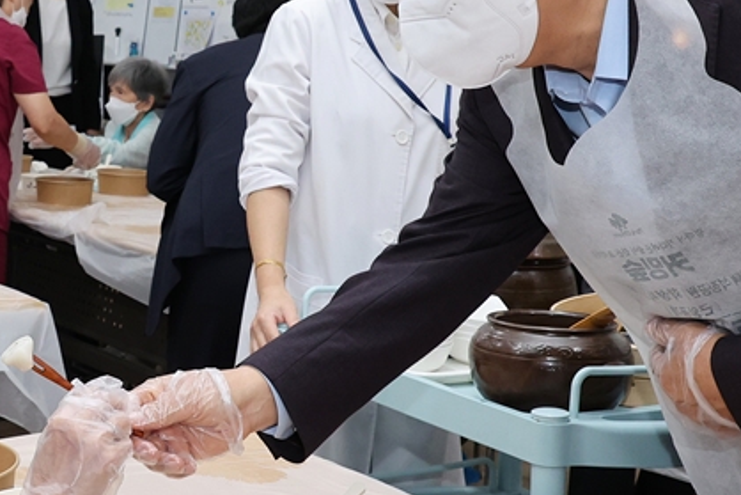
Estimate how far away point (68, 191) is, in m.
4.816
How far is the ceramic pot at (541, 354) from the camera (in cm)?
191.1
